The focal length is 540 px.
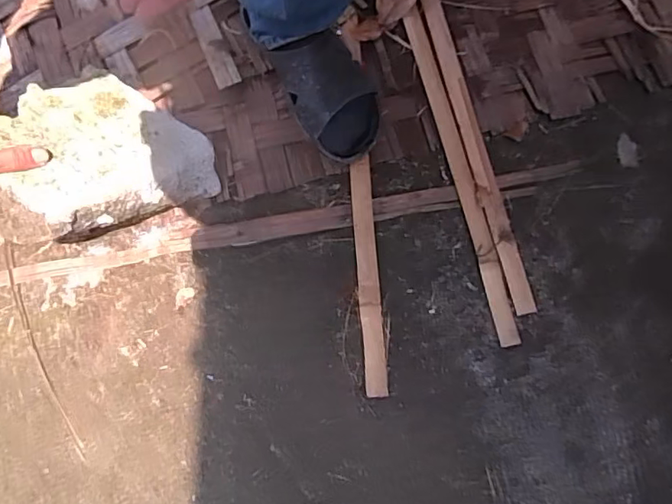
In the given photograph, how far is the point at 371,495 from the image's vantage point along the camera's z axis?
589mm

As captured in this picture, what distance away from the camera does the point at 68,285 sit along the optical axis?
0.625m

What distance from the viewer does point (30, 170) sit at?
18.97 inches

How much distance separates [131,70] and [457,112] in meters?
0.435

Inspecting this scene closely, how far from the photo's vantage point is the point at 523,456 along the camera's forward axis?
2.019 feet

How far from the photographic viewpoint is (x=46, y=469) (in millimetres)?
561

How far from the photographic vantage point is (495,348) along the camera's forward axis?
64.9 centimetres

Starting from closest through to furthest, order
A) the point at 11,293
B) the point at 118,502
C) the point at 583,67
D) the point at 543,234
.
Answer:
the point at 118,502 < the point at 11,293 < the point at 543,234 < the point at 583,67

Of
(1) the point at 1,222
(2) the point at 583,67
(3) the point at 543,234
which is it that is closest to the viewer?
(1) the point at 1,222

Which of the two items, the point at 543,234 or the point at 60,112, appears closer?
the point at 60,112

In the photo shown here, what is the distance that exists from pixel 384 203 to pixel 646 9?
1.515 ft

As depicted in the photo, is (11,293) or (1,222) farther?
(11,293)

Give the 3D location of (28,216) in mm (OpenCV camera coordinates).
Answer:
(-291, -34, 486)

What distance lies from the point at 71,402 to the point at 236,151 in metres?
0.362

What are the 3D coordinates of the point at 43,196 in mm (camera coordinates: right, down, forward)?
(-272, -51, 479)

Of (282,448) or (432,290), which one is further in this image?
(432,290)

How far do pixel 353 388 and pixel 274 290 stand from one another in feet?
0.483

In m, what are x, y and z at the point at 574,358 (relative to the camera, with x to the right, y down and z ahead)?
(0.270, 0.122, 0.649)

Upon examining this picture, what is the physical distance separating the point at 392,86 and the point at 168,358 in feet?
1.505

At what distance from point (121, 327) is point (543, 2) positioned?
2.343ft

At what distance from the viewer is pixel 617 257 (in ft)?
2.300

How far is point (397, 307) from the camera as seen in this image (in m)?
0.657

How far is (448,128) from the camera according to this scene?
2.375 ft
